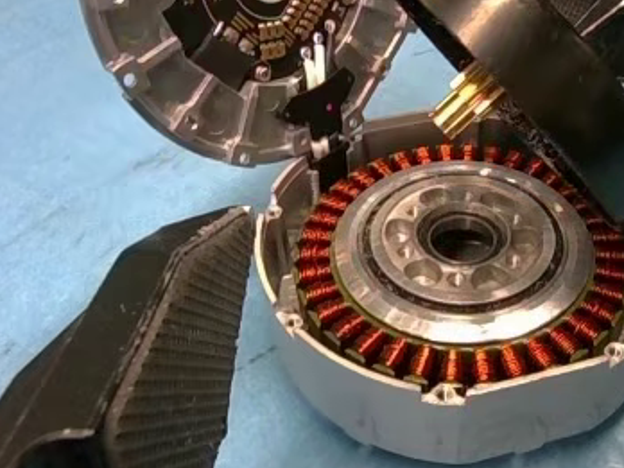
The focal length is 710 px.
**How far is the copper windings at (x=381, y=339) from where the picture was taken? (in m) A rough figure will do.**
roughly 0.13 metres

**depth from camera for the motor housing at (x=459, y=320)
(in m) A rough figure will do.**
roughly 0.13 metres

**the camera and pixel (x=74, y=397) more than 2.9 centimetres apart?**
yes

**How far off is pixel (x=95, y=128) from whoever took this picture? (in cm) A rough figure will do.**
roughly 23 centimetres

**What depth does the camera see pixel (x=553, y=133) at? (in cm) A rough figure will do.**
roughly 10 centimetres

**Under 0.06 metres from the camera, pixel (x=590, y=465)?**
no

